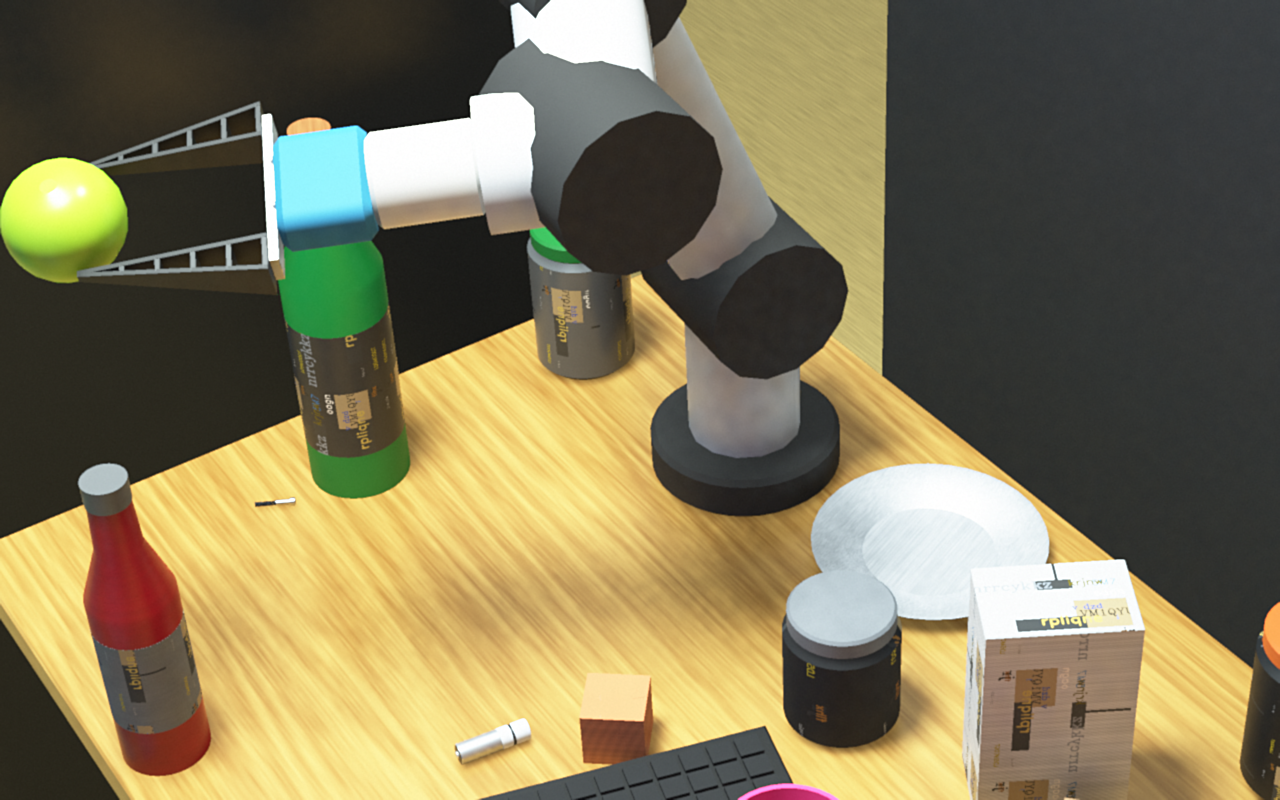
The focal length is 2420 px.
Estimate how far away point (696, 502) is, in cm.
178.2
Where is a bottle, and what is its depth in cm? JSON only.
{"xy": [140, 635], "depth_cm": 152.6}
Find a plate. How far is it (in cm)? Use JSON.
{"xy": [927, 533], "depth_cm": 175.1}
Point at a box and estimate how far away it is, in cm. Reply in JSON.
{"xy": [1051, 681], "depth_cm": 145.4}
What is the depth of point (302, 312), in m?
1.720
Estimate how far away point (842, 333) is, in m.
3.551
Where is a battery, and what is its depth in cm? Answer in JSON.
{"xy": [492, 741], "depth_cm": 159.5}
